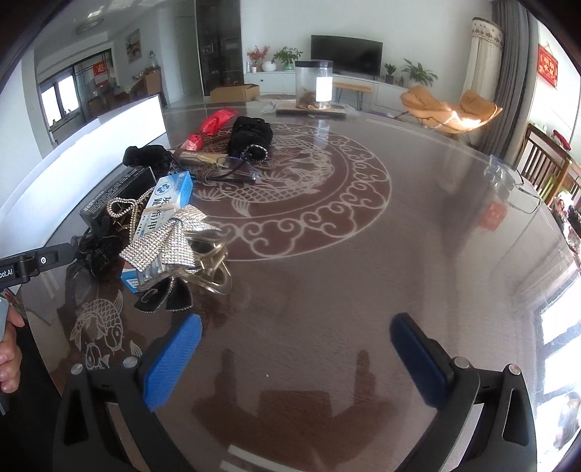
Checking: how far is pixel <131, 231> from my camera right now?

17.3 centimetres

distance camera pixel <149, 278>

12.8 centimetres

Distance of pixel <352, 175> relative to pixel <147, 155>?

27.5 centimetres

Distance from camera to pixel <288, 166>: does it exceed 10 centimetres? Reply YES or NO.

YES

